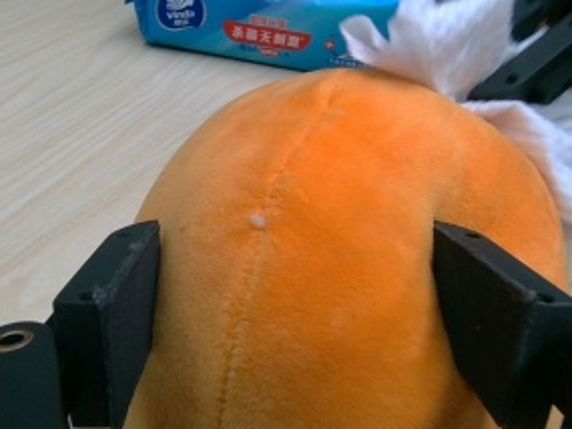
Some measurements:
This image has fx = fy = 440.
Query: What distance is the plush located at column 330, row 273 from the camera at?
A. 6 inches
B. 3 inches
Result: B. 3 inches
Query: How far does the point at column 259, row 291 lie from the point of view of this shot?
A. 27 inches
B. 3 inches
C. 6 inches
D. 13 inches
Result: B. 3 inches
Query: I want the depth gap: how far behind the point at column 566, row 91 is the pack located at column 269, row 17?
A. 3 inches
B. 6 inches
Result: B. 6 inches
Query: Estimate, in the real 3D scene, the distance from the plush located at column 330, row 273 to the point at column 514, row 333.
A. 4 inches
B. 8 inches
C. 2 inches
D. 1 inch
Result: D. 1 inch
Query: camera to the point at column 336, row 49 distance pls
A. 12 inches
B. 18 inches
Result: A. 12 inches
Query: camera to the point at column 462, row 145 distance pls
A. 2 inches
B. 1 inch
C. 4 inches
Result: C. 4 inches
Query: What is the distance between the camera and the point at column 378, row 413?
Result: 3 inches
